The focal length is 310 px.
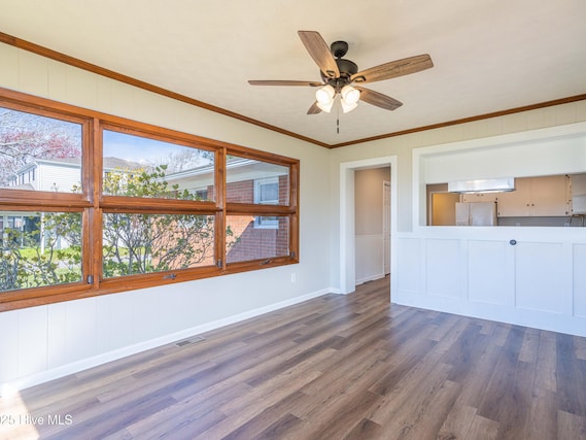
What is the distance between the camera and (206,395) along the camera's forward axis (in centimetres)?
223

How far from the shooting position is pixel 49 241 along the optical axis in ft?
8.46

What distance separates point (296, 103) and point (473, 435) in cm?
322

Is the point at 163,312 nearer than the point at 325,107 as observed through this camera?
No

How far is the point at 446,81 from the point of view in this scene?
2.81 metres

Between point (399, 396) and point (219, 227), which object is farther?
point (219, 227)

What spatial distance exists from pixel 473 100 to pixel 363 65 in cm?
148

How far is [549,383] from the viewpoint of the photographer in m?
2.23

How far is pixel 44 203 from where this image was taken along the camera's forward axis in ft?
8.14

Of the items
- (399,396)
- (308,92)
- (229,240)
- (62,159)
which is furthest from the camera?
(229,240)

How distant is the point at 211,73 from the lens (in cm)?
280

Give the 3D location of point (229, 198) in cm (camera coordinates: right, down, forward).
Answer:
(-77, -26, 374)

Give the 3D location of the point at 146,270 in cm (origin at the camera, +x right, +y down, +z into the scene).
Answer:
(-145, 50, 312)

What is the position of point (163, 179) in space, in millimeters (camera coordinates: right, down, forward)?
(-1321, -412, 3200)

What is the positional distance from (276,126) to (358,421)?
3504mm

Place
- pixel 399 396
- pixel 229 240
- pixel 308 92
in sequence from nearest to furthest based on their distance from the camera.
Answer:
pixel 399 396
pixel 308 92
pixel 229 240

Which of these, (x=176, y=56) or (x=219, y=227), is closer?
(x=176, y=56)

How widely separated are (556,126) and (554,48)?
4.43 ft

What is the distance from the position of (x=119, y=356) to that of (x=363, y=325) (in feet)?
8.24

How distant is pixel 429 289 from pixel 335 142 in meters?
2.69

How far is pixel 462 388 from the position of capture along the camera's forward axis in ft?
7.25

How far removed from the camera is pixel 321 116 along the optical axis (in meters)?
3.79

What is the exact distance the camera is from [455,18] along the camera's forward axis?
194cm
